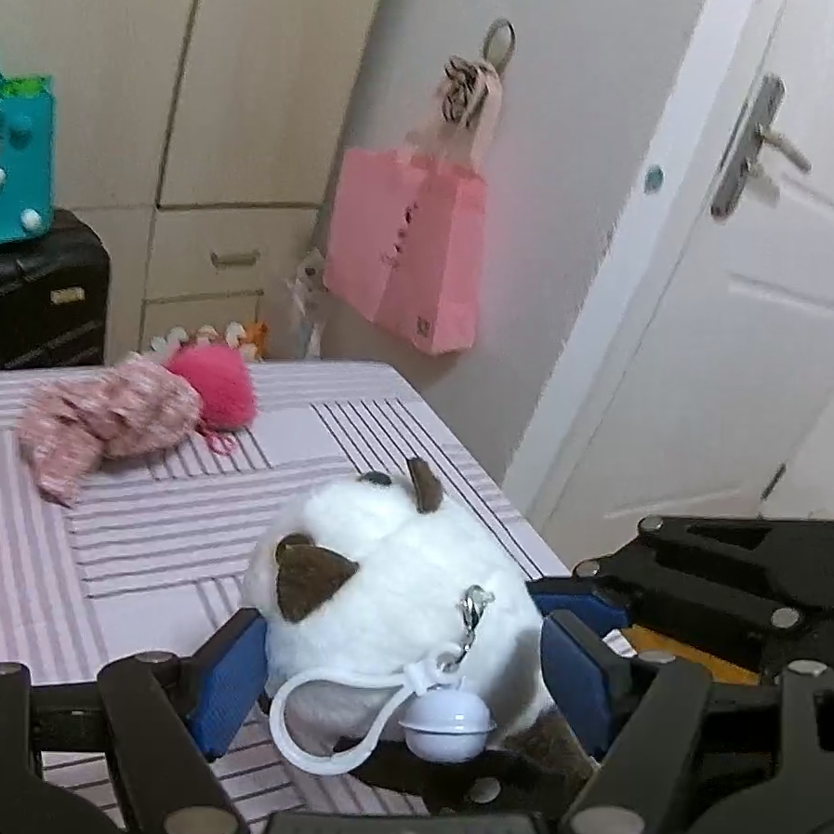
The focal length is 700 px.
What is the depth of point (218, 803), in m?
0.063
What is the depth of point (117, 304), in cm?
116.5
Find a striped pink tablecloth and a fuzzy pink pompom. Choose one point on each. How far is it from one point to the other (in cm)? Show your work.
Striped pink tablecloth: pixel (169, 539), depth ≈ 34.1 cm
Fuzzy pink pompom: pixel (220, 381), depth ≈ 41.0 cm
Gap in the image plane ≈ 8.9 cm
Depth gap = 41.0 - 34.1 = 6.9 cm
Total distance = √(gap in the image plane² + depth gap²) = √(8.9² + 6.9²) = 11.3 cm
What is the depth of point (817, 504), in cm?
150.6
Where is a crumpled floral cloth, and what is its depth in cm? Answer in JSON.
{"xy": [113, 423], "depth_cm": 32.3}
